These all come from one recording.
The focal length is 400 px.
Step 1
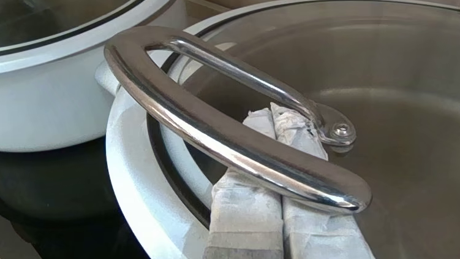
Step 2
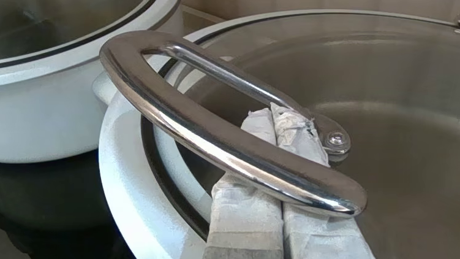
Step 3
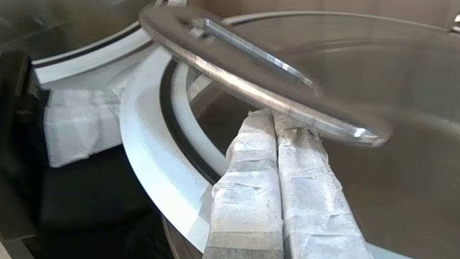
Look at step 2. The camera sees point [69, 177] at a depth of 40cm.
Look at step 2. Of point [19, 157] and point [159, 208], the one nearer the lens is point [159, 208].
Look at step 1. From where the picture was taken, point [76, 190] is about 37cm away.
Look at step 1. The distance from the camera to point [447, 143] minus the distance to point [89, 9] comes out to -23cm.
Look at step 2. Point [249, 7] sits 52cm from the camera.
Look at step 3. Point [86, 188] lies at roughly 40cm from the camera.
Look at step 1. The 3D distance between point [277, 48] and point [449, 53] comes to 14cm.
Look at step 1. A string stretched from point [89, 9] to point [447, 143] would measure 46cm.
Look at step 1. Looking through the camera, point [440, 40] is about 31cm away.
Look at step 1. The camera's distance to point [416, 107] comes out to 32cm.
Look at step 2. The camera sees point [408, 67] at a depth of 29cm.
